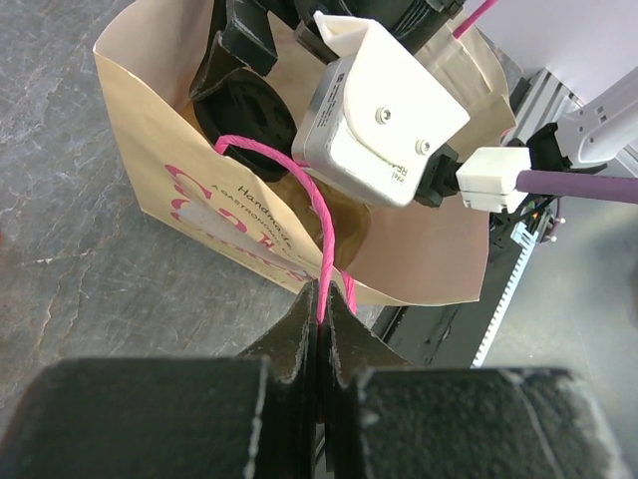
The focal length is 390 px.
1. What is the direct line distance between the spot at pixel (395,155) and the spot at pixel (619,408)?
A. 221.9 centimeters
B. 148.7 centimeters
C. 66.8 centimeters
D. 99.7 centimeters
C. 66.8 centimeters
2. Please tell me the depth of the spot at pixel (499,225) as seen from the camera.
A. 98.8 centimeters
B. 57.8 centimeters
B. 57.8 centimeters
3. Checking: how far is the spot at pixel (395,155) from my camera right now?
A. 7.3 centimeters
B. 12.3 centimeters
B. 12.3 centimeters
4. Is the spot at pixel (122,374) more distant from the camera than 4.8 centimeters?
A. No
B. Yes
A. No
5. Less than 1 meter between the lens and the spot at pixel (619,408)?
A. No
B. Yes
B. Yes
